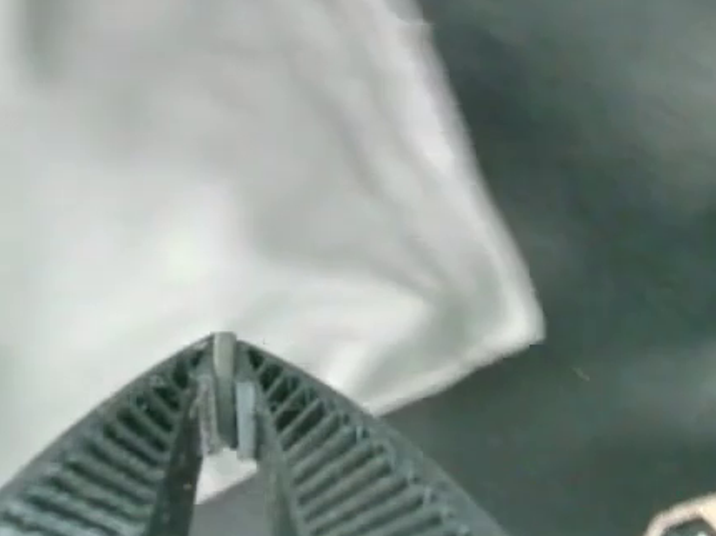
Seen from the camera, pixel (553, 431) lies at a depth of 23 cm.
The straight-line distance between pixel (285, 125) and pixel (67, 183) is 6 cm.
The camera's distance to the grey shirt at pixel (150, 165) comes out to 20 cm.
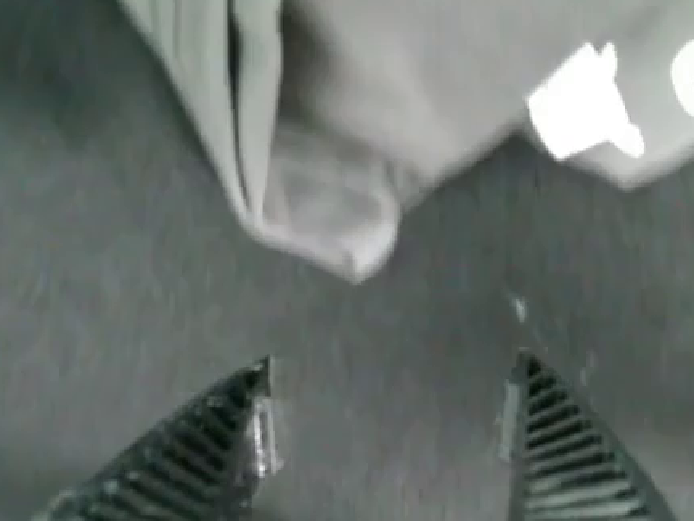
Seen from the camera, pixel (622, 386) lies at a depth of 19 cm.
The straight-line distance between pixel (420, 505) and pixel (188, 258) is 10 cm.
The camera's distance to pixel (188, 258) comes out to 18 cm.
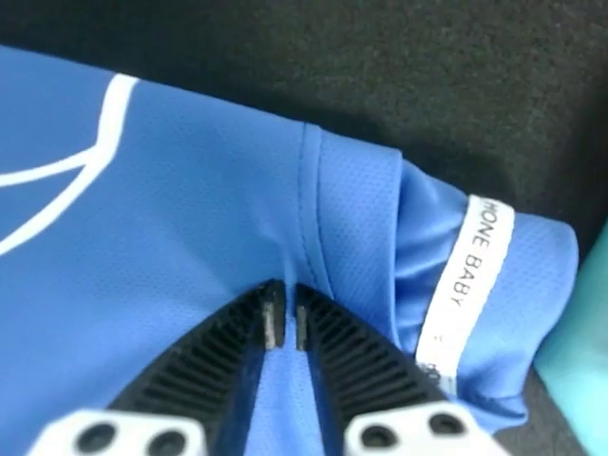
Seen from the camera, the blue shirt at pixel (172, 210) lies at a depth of 13 cm.
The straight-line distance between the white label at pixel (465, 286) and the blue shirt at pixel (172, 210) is 9 cm.
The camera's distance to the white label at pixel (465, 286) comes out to 12 cm.
